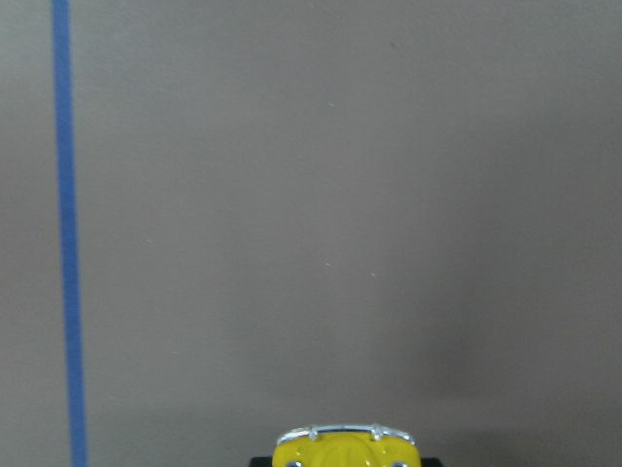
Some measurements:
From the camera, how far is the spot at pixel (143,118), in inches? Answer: 9 in.
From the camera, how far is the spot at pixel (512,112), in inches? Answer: 9 in.
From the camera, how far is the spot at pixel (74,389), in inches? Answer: 10 in.
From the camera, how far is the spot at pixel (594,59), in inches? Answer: 9 in.
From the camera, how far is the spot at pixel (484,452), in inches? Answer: 10 in.
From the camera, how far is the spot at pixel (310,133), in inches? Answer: 9 in.
